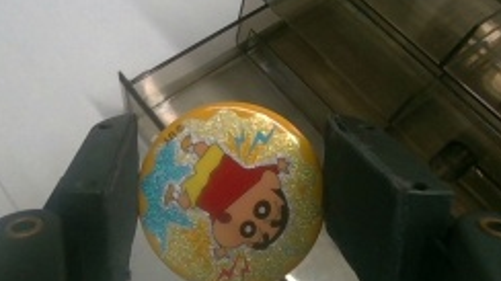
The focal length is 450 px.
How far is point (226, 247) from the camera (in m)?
0.084
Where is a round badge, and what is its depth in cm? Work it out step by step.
Position in the image: (230, 212)
Endpoints: (140, 196), (319, 196)
Apparent size = 319 - 140 = 179 px
Real size: about 3.5 cm
Distance = focal length * real size / apparent size = 450 * 3.5 / 179 = 8.8 cm
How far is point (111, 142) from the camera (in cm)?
8.6
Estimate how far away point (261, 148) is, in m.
0.087
